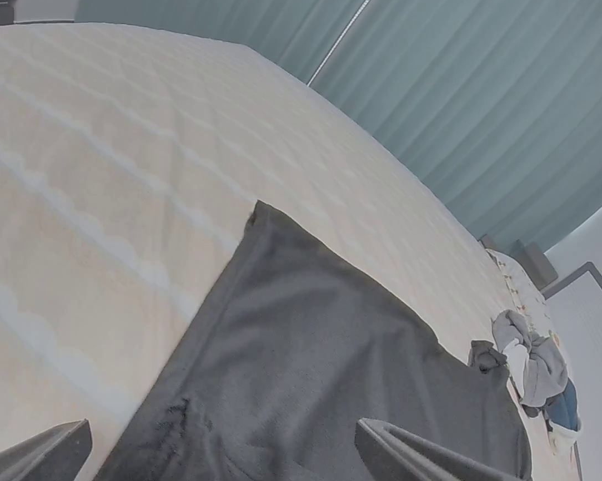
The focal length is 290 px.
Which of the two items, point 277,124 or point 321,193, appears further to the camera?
point 277,124

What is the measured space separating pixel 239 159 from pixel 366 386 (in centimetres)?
27.8

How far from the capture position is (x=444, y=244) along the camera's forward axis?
0.77 meters

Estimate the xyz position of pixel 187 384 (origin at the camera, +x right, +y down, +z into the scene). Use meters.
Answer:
(-0.056, 0.075, 0.128)

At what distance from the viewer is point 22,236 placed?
118mm

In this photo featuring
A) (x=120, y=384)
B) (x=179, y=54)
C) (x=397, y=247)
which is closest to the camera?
(x=120, y=384)

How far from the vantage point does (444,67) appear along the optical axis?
134.1 cm

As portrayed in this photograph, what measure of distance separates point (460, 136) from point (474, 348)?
1.39 metres

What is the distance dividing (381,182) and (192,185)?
1.847ft

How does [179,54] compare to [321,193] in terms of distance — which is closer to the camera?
[321,193]

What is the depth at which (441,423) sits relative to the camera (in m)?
0.26

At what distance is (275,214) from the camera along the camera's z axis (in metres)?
0.28

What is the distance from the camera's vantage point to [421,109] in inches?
57.92

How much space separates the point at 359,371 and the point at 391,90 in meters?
1.58

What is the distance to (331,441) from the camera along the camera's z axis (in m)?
0.16

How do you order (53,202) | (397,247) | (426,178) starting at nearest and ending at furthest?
(53,202), (397,247), (426,178)

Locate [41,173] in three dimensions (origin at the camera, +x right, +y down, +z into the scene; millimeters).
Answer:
(-180, -58, 153)

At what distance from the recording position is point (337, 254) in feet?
1.01

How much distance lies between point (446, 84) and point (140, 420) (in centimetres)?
175.7

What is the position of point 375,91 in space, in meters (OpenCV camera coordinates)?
(0.410, -0.772, 1.480)

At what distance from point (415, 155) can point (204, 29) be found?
137.0 centimetres

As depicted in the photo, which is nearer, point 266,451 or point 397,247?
point 266,451

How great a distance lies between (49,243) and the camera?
0.421ft
